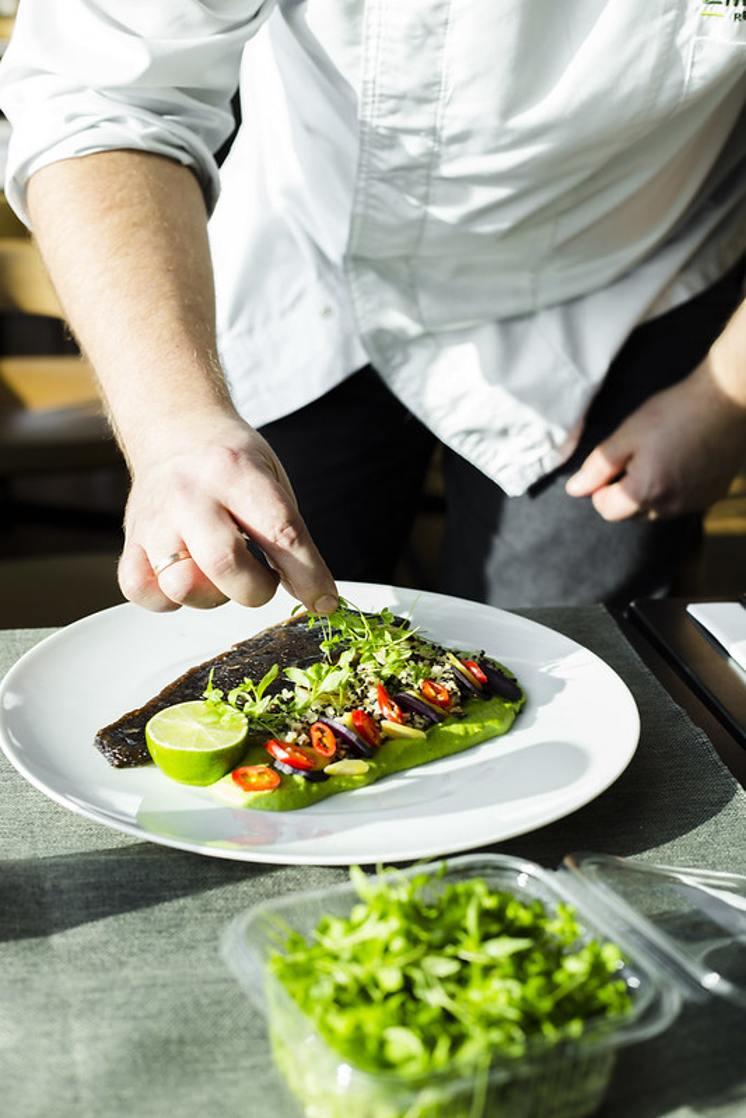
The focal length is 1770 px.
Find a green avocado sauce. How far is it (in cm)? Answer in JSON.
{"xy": [381, 760], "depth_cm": 82.8}
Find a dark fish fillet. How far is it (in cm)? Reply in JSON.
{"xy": [224, 676], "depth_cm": 88.6}
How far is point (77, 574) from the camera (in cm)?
132.9
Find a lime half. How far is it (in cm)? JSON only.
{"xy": [196, 740], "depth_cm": 79.9}
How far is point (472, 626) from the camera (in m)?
0.966
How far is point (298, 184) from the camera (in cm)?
117.5
